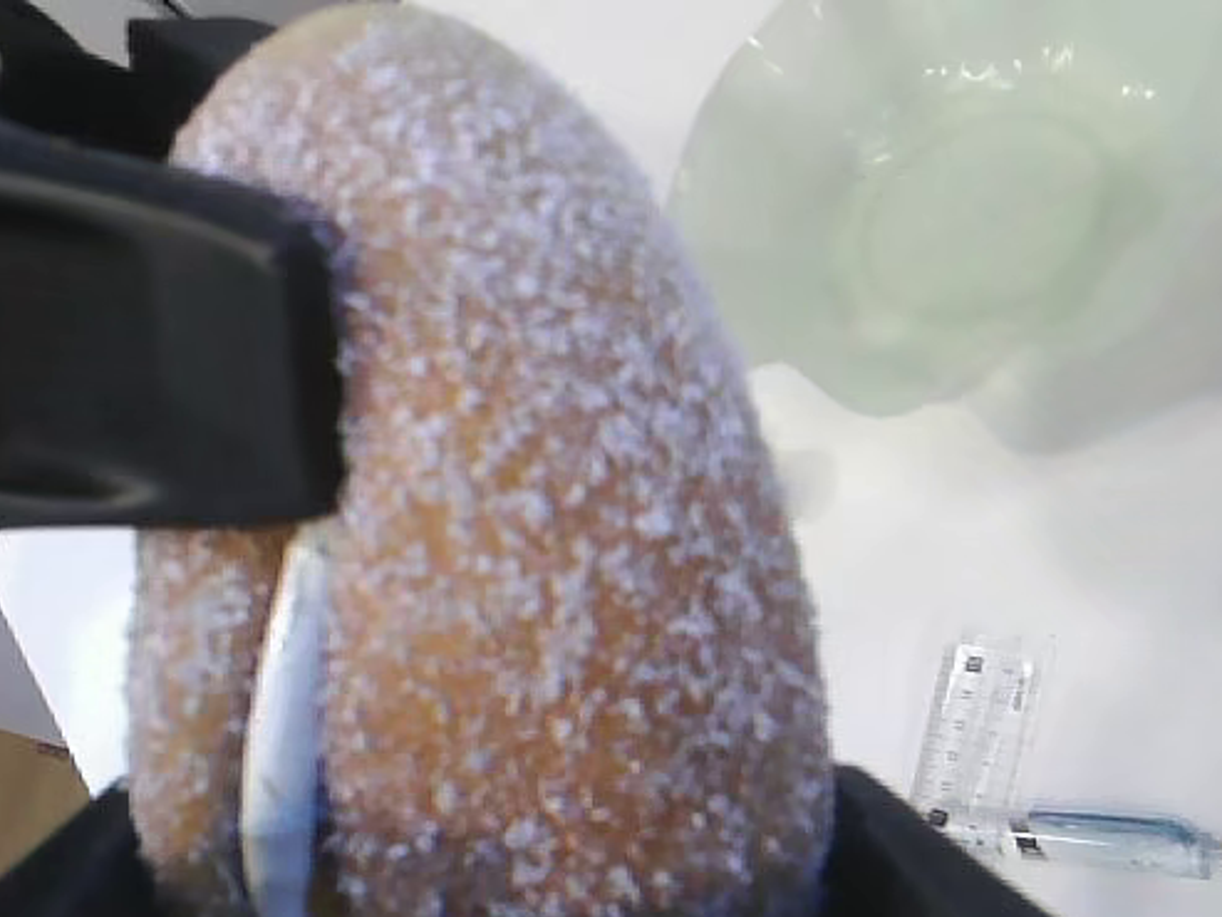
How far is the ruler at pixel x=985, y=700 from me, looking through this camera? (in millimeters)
403 mm
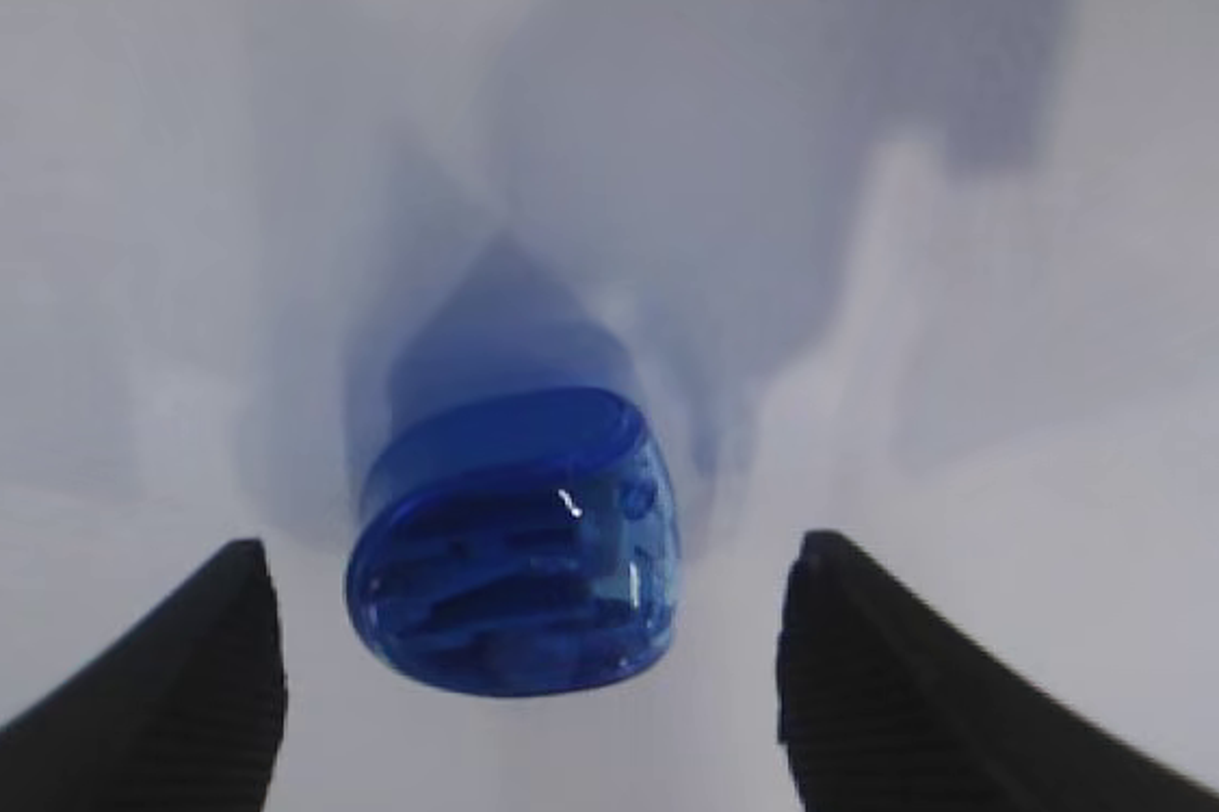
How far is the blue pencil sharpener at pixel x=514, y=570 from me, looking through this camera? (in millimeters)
129 mm
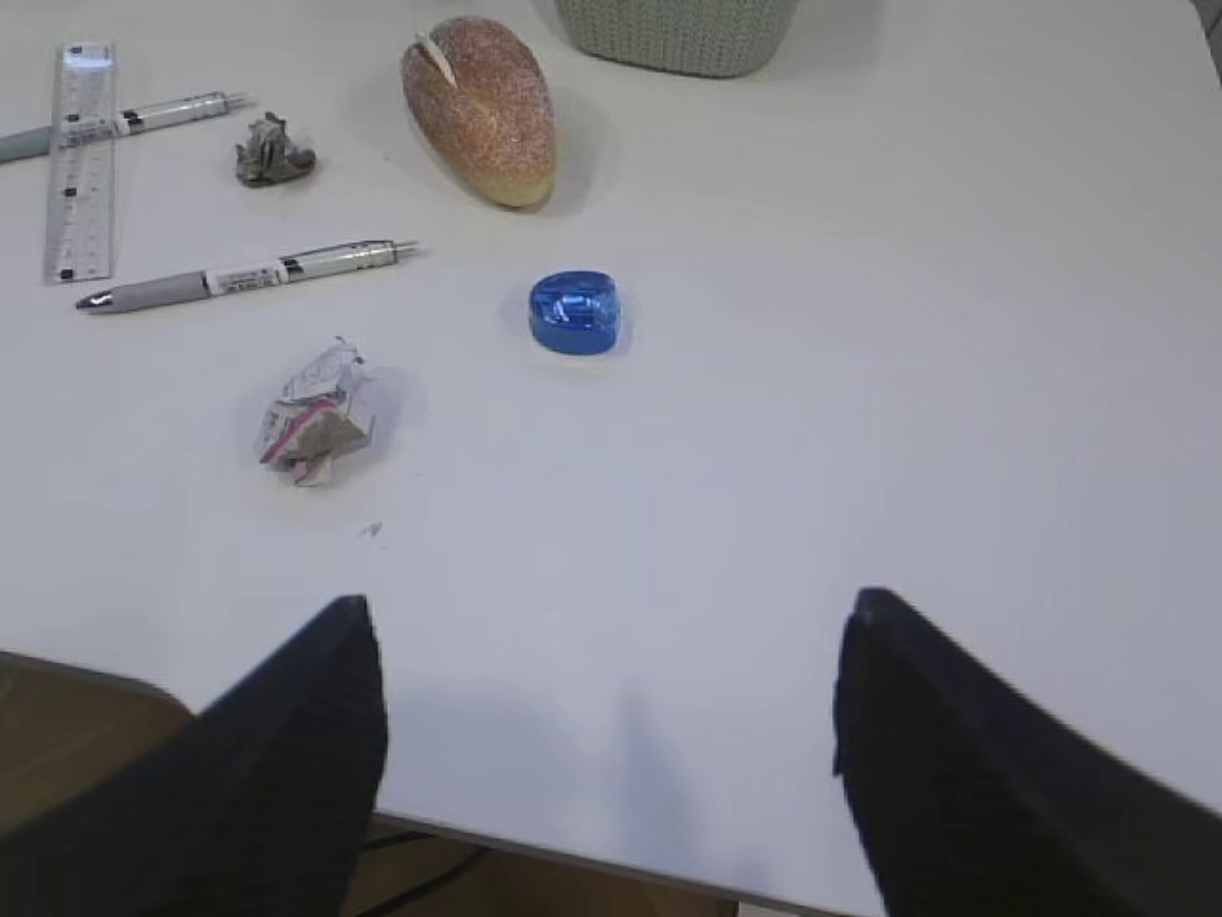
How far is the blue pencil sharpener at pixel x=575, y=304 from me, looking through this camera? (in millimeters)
405 mm
